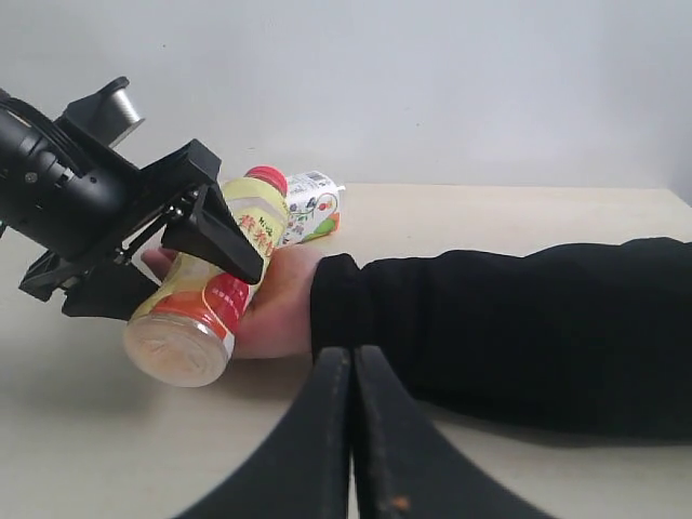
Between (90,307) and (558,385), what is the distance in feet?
0.892

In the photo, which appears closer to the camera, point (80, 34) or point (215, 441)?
point (215, 441)

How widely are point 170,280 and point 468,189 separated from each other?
469 millimetres

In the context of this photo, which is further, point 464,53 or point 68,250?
point 464,53

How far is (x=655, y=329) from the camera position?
0.286 m

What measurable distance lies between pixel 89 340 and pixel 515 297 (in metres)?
0.320

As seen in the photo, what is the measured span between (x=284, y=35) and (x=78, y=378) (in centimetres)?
41.3

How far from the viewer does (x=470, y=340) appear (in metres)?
0.311

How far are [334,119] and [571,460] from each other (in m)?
0.455

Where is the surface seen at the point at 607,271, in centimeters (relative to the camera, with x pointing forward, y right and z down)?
(30.2, 14.8, 2.0)

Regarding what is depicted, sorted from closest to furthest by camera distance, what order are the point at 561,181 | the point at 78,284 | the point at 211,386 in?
1. the point at 78,284
2. the point at 211,386
3. the point at 561,181

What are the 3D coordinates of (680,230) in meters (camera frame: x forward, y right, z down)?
(0.595, 0.372, -0.007)

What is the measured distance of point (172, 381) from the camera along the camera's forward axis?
298 millimetres

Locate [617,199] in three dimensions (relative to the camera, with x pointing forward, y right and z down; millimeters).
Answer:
(665, 338, -46)

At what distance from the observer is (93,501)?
30.1cm

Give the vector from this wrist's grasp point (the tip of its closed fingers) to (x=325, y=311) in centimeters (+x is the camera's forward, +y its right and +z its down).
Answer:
(21.0, -1.3, 1.3)

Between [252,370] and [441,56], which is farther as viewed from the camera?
[441,56]

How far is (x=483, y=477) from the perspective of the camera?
7.0cm

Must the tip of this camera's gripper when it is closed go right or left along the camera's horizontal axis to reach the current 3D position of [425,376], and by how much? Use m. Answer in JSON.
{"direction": "right", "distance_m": 0.048}

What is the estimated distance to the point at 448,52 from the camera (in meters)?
0.604

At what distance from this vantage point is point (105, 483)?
311 millimetres

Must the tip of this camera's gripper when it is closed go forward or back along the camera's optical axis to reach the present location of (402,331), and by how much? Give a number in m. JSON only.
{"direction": "forward", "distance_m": 0.197}

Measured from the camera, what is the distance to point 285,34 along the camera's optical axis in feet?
1.972

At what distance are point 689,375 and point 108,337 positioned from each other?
392 millimetres

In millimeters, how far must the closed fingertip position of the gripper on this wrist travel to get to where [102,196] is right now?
202

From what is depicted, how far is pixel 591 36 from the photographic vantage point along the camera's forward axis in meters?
0.587

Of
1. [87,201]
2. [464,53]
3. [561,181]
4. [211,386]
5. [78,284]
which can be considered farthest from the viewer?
[561,181]
